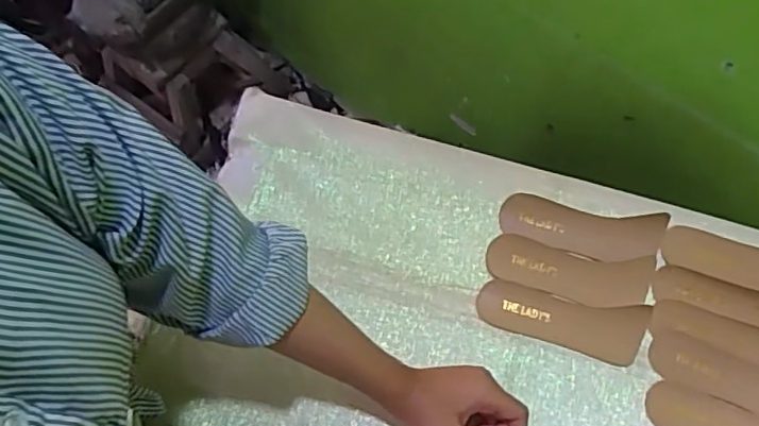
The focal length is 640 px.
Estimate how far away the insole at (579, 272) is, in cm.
60.4
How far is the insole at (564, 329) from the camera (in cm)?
59.5
